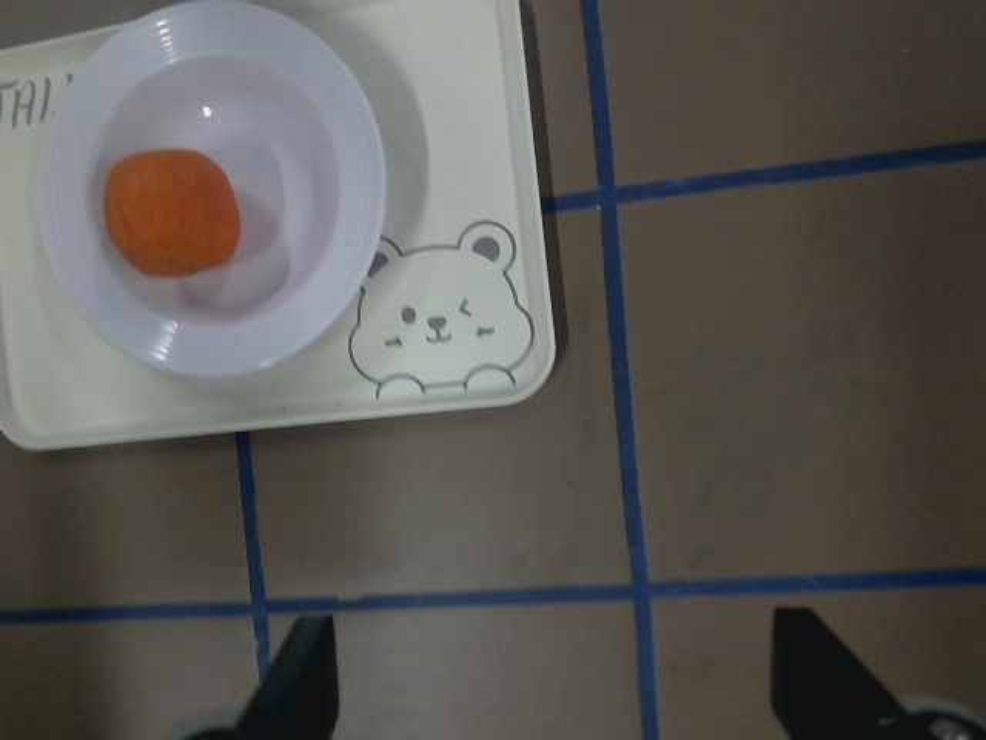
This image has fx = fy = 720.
How far is the plate at column 227, row 80 displaced sideways from the gripper fingers?
(A) right: 0.179 metres
(B) left: 0.179 metres
Answer: (B)
what's the forward distance to the plate at column 227, row 80 from the fingertips along the gripper's pointing direction
(A) 0.157 metres
(B) 0.081 metres
(C) 0.305 metres
Answer: (C)
By how much, and which way, is the tray at column 439, row 68 off to the side of the gripper?
(A) right: 0.047 metres
(B) left: 0.047 metres
Answer: (B)
